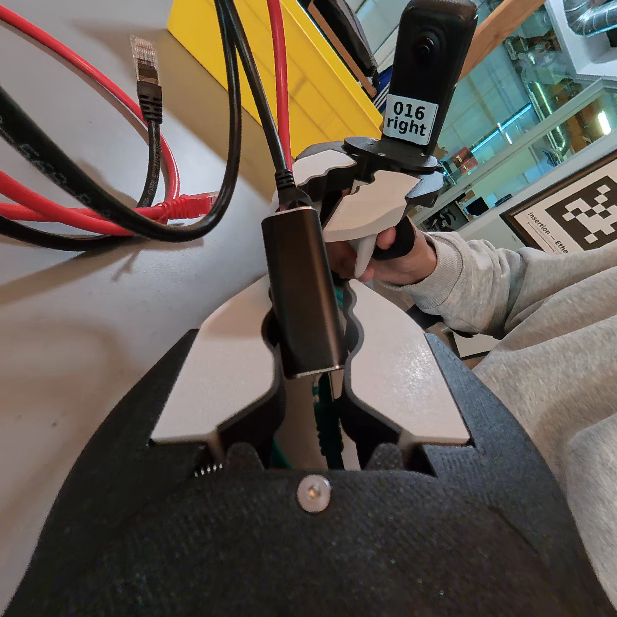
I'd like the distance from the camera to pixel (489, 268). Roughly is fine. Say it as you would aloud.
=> Thirty-two centimetres
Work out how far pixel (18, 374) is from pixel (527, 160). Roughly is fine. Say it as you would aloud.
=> Four hundred eighty-nine centimetres
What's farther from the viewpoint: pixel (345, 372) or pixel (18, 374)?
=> Pixel (18, 374)
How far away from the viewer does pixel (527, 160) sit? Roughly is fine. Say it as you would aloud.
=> Three hundred forty-nine centimetres
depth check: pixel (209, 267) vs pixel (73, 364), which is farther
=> Pixel (209, 267)
